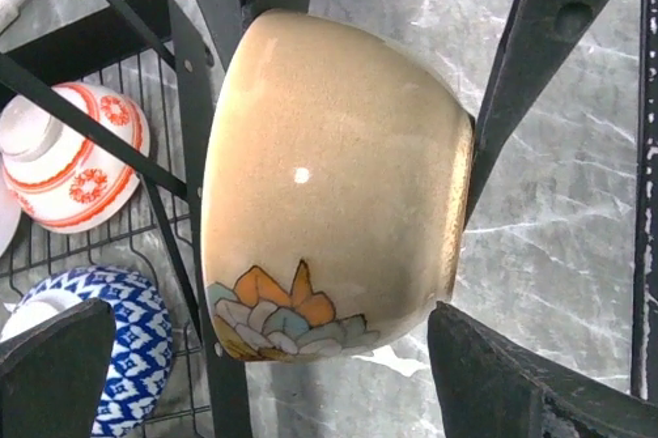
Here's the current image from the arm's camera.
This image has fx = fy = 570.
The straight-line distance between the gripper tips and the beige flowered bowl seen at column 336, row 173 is 4.1 cm.
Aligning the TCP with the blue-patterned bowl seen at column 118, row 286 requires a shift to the left.
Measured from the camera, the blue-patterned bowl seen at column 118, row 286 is 34.3 cm away.
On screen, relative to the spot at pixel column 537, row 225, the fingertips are lower.
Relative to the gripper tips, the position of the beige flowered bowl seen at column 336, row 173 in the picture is higher.
